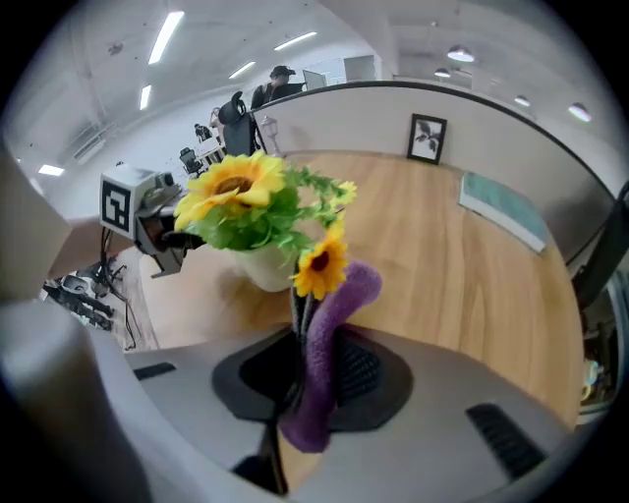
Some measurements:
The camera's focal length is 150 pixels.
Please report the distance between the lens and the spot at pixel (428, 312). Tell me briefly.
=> The camera is separated from the spot at pixel (428, 312) by 14.5 cm.
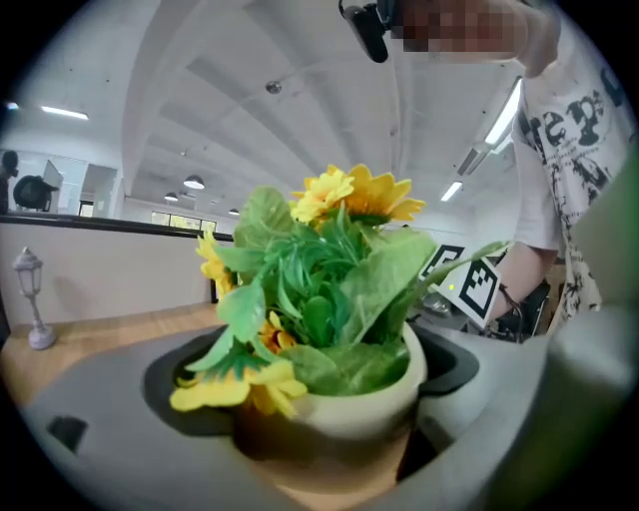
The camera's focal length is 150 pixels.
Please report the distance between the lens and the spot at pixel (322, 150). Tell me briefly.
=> The camera is separated from the spot at pixel (322, 150) by 342.8 cm.
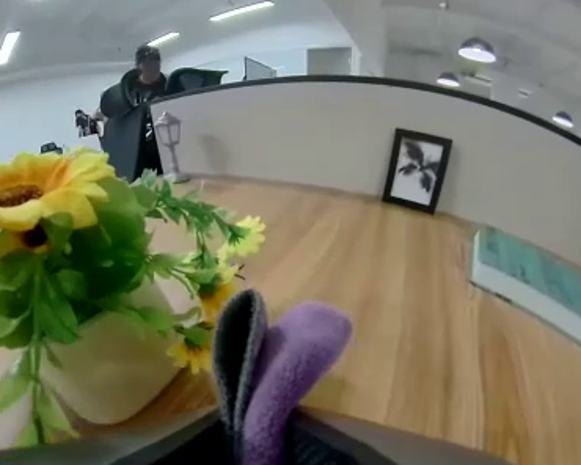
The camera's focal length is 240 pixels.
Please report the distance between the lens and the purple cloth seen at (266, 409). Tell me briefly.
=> The camera is separated from the purple cloth seen at (266, 409) by 6.9 cm.
